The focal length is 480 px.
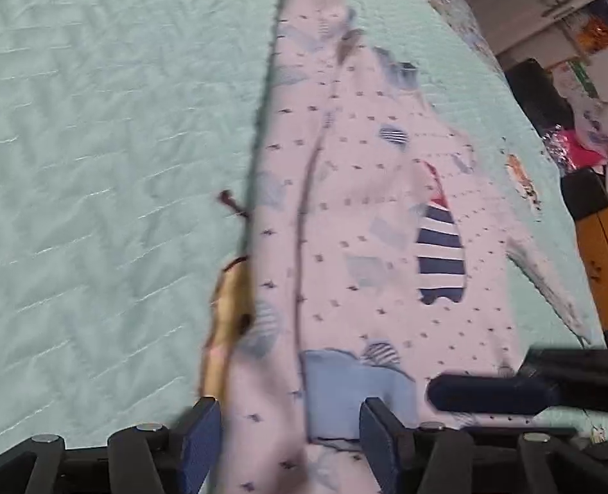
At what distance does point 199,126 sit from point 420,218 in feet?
0.625

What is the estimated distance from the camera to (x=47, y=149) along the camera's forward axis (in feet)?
0.531

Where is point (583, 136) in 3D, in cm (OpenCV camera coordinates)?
(128.5, -53.5, 189.5)

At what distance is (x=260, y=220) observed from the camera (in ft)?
0.705

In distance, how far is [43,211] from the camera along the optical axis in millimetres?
151

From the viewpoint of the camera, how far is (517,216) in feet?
2.020

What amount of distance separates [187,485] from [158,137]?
0.511ft

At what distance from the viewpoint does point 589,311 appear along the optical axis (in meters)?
0.741

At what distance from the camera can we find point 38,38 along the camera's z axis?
7.00 inches

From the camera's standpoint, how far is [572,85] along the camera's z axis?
203.4 cm

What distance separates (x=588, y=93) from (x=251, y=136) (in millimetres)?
2381

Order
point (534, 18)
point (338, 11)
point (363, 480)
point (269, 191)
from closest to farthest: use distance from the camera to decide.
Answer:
point (363, 480) → point (269, 191) → point (338, 11) → point (534, 18)

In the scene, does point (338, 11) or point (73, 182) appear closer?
point (73, 182)

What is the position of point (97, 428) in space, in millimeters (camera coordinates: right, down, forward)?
(-65, 56, 132)

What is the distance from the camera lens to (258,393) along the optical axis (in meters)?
0.172

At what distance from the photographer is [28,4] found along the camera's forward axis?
7.10 inches

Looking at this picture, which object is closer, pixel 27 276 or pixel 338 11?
pixel 27 276

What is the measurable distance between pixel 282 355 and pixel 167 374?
0.047 metres

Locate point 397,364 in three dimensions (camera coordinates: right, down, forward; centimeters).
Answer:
(5.1, 6.3, 25.1)

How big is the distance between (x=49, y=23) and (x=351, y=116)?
0.684 ft

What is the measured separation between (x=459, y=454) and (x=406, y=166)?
0.912 ft

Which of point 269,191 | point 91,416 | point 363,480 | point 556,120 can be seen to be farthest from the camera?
point 556,120

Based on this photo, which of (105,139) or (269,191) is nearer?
(105,139)
